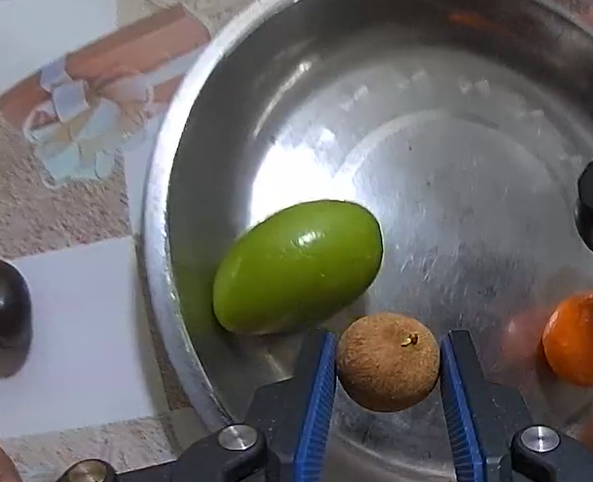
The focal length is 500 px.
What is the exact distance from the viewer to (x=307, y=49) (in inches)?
7.40

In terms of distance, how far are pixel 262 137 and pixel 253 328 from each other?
7.4 centimetres

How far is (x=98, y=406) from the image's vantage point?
155mm

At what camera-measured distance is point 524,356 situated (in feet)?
0.59

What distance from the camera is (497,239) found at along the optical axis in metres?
0.19

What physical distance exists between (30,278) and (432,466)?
0.16m

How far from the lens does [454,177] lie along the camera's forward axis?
19.7cm

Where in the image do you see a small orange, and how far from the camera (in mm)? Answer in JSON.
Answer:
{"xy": [588, 339], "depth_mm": 154}

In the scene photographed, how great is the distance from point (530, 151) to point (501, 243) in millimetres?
49

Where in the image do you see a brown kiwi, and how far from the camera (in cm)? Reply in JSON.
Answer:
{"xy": [388, 361], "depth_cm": 10.8}

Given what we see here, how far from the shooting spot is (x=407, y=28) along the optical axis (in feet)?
0.66

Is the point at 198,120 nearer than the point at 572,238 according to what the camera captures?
Yes

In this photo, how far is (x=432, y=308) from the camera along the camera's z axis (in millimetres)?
180

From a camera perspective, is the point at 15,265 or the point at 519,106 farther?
the point at 519,106

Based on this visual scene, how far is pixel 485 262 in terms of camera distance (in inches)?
7.42

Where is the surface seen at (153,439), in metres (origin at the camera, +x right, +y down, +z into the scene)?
(-0.049, 0.066, 0.155)

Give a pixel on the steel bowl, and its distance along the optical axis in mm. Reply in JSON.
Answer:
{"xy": [292, 12], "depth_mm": 174}

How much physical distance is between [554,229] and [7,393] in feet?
0.74

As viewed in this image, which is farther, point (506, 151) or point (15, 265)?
point (506, 151)

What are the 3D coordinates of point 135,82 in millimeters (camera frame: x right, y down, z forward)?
(-66, -62, 189)
